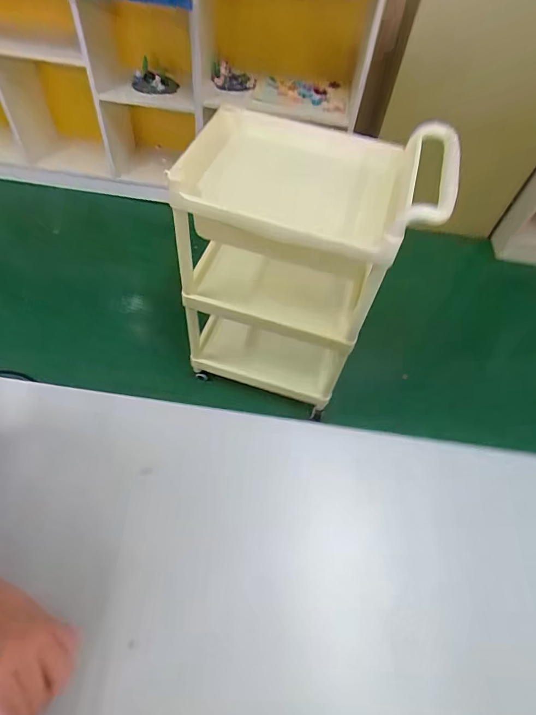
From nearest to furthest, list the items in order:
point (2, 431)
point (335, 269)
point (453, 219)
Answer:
point (2, 431), point (335, 269), point (453, 219)

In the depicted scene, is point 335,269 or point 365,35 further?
point 365,35

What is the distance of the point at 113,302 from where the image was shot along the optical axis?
5.964ft

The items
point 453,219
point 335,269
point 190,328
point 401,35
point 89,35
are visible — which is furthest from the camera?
point 453,219

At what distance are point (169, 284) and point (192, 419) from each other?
1302mm

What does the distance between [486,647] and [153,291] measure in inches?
63.10

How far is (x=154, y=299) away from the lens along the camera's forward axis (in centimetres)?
173.7

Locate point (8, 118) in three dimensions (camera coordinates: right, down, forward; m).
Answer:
(-1.222, -1.124, 1.903)

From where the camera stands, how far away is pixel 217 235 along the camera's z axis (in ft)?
2.945

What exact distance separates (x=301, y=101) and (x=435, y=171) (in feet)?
3.114

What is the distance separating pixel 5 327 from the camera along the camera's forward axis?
6.274 feet

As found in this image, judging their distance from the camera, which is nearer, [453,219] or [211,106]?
[211,106]

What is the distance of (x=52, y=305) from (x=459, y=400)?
2044 millimetres

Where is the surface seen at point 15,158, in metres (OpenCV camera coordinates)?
(-1.255, -0.989, 2.005)

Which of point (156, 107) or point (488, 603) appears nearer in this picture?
point (488, 603)

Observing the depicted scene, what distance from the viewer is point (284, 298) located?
3.905ft

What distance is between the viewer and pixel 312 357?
1.277 m

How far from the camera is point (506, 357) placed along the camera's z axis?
181.0 centimetres

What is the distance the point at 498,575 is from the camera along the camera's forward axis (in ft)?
1.425

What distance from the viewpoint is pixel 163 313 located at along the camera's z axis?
175.9 cm

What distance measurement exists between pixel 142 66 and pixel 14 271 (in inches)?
42.93

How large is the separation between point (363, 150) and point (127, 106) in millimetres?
1248

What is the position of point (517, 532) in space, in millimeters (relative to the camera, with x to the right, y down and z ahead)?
(276, 193, 446)
